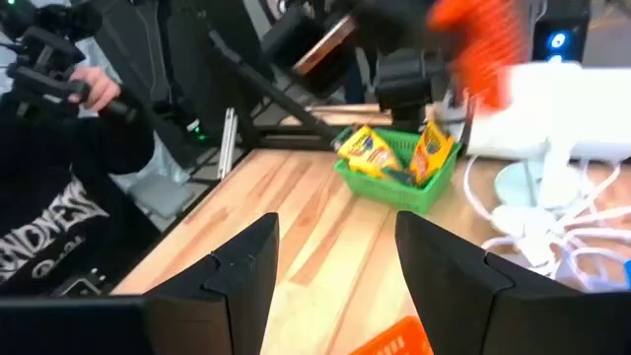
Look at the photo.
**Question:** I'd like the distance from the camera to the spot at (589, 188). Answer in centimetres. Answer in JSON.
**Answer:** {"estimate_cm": 37.9}

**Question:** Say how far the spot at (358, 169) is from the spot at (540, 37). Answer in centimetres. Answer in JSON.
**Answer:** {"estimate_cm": 188.6}

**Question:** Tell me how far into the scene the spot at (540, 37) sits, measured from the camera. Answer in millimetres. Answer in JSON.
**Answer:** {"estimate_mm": 1733}

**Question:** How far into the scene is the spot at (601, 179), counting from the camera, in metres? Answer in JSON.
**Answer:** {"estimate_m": 0.385}

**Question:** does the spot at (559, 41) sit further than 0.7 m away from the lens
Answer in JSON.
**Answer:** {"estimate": true}

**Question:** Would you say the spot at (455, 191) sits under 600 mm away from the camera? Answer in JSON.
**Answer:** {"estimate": true}

